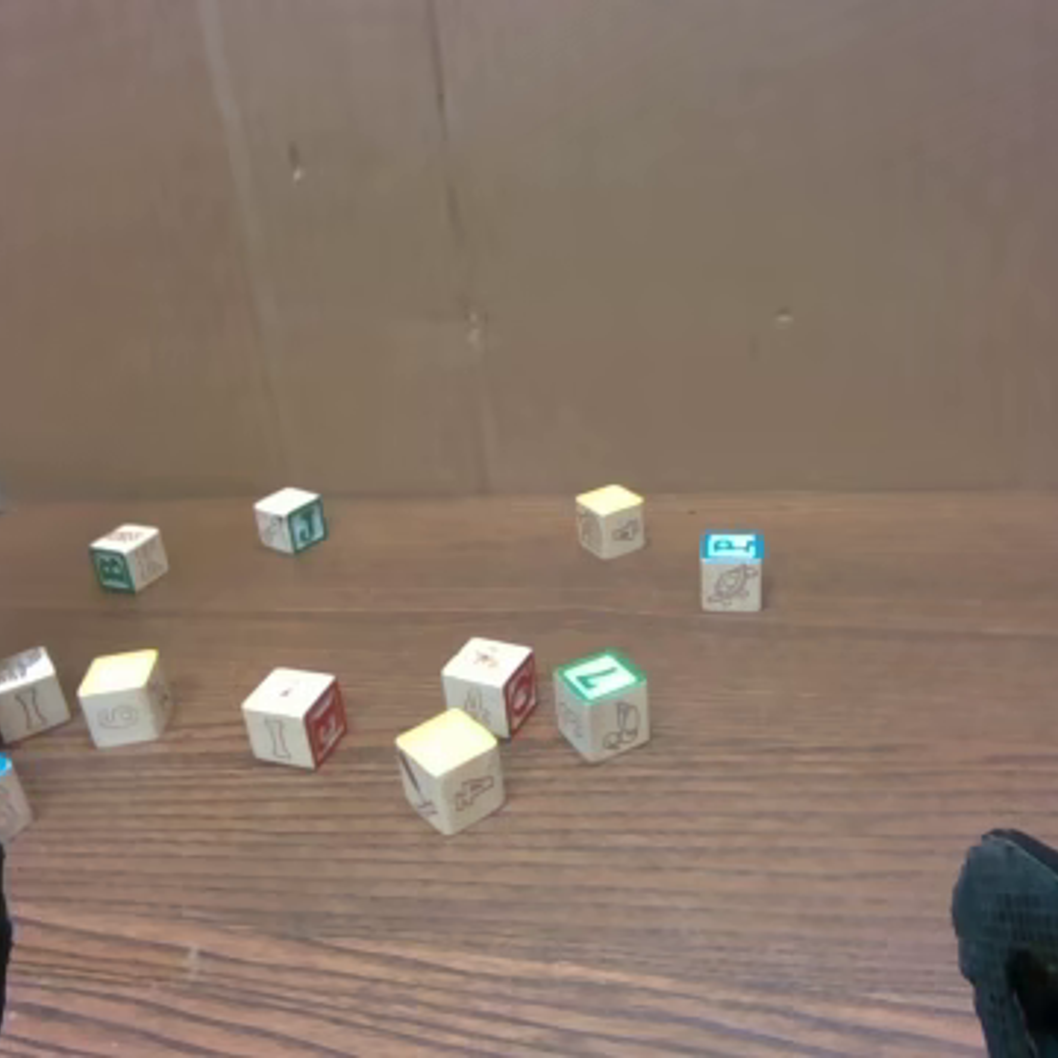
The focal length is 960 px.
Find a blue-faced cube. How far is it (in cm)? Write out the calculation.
Position in the image: (730, 548)
Endpoints: (731, 533), (731, 609)
Apparent size = 609 − 533 = 76 px
Real size ≈ 3.9 cm
Depth = focal length × real size ÷ apparent size = 960 × 3.9 ÷ 76 = 49.3 cm
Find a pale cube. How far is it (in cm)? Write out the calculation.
Position in the image: (601, 680)
Endpoints: (602, 653), (602, 759)
Apparent size = 759 − 653 = 106 px
Real size ≈ 4.3 cm
Depth = focal length × real size ÷ apparent size = 960 × 4.3 ÷ 106 = 38.9 cm
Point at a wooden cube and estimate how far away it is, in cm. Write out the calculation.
Position in the image: (448, 747)
Endpoints: (428, 721), (478, 821)
Apparent size = √((478 − 428)² + (821 − 721)²) = 112 px
Real size ≈ 4.2 cm
Depth = focal length × real size ÷ apparent size = 960 × 4.2 ÷ 112 = 36.0 cm
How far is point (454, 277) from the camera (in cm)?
60.4
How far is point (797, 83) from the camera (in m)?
0.52
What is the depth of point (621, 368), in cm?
60.6
